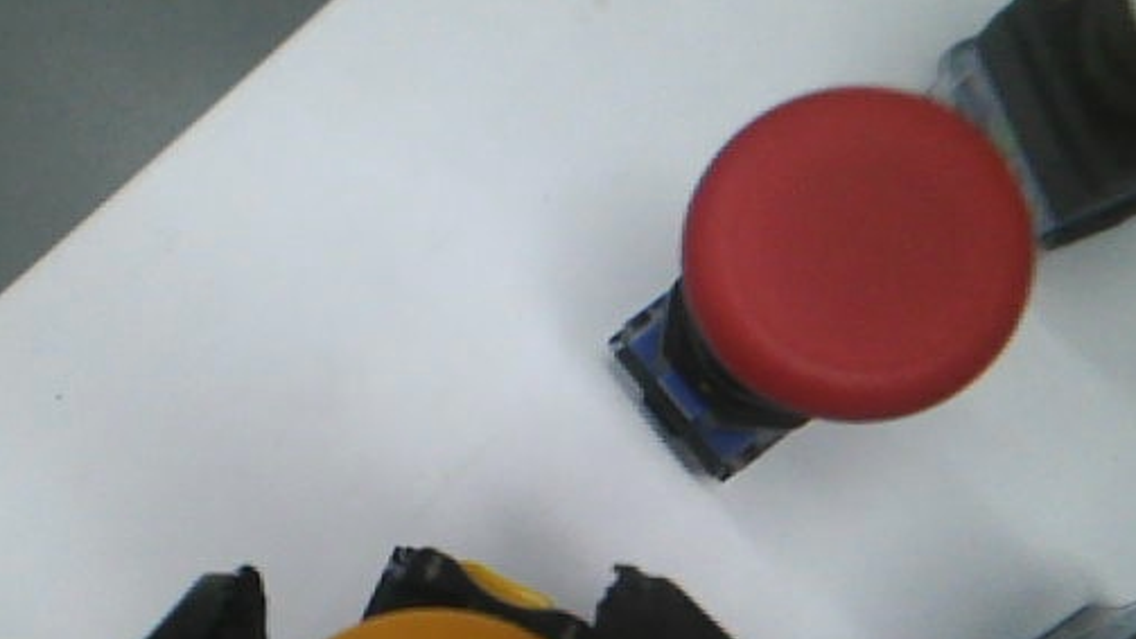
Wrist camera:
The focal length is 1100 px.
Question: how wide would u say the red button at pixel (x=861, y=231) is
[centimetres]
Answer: Roughly 3.8 cm

